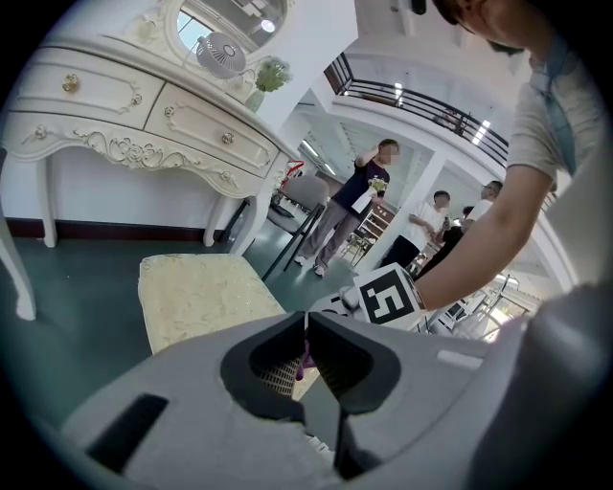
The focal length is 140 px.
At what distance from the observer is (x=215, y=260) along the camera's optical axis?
29.9cm

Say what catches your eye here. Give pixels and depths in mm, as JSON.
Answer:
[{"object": "seat", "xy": [196, 297], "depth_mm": 203}]

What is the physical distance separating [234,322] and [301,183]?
113.1cm

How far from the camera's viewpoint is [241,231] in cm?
62.7

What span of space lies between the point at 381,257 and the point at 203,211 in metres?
2.267

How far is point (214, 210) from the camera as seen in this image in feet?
2.579

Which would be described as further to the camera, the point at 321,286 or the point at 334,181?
the point at 334,181

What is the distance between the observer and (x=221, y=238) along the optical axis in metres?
1.013

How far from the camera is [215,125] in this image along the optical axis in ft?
0.897

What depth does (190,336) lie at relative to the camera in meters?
0.148

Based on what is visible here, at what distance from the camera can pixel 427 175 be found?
173.0 cm

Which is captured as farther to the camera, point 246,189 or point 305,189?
point 305,189

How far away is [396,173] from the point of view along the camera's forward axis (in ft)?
11.160

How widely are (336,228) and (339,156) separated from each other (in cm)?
391.9

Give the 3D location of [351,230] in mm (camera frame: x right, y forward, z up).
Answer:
(435, 1386, 120)

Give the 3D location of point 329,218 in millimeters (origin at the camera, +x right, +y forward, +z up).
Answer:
(214, 1371, 229)

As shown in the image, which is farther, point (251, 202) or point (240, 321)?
point (251, 202)

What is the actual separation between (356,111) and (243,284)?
353.5 cm
